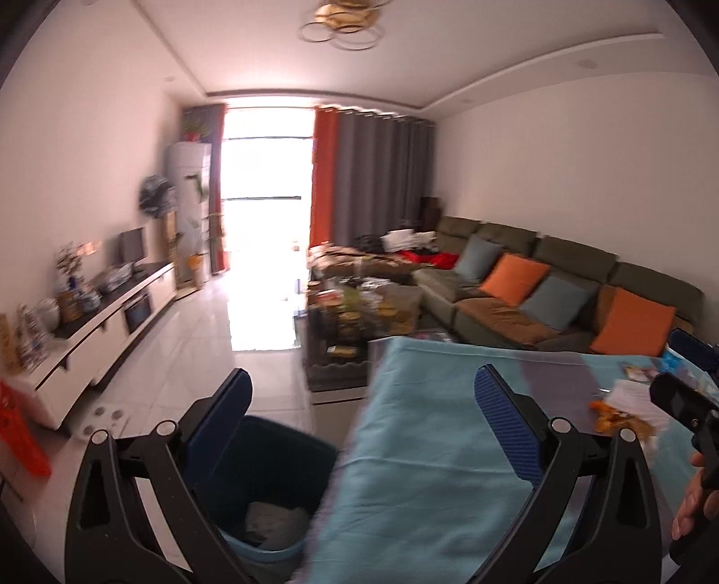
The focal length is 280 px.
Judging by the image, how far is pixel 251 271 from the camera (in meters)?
3.558

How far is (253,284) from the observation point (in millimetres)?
3079

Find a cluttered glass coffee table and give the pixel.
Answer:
[360, 310]

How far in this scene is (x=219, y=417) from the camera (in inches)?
3.04

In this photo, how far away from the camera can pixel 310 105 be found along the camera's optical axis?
3060mm

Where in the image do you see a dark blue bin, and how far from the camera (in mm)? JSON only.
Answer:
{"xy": [270, 472], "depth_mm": 343}

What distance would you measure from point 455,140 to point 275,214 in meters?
2.696

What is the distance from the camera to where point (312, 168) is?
10.931ft

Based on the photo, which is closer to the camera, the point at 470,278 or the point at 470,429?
the point at 470,429

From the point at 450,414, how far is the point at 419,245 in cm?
286.6

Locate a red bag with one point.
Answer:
[23,431]

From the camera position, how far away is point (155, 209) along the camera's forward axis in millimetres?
2193

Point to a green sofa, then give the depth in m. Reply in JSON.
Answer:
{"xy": [575, 257], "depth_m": 1.514}

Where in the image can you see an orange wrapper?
(616,416)

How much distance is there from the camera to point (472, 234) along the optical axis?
258.5cm

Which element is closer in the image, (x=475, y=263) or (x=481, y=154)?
(x=475, y=263)

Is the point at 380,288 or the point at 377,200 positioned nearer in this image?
the point at 380,288

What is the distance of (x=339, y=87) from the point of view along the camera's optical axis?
264.2cm

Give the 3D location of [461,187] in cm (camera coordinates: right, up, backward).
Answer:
(124.9, 130.5, -315.5)

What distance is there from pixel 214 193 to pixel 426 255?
2.711m

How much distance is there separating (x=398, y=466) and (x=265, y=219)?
385.0 cm

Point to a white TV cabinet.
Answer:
[113,328]

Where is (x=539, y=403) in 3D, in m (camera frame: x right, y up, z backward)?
(0.263, -0.168, -0.323)
